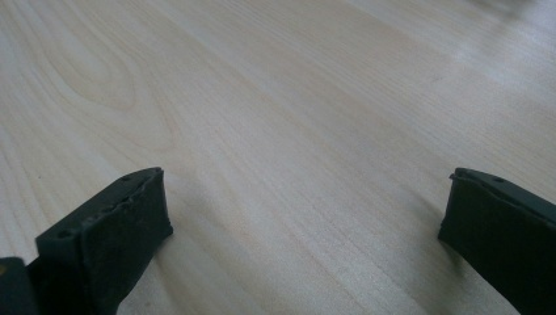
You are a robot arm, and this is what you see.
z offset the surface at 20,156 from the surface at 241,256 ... 20 mm
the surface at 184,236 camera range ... 96 mm
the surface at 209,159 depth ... 111 mm
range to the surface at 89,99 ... 128 mm
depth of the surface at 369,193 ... 104 mm
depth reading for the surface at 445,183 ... 106 mm
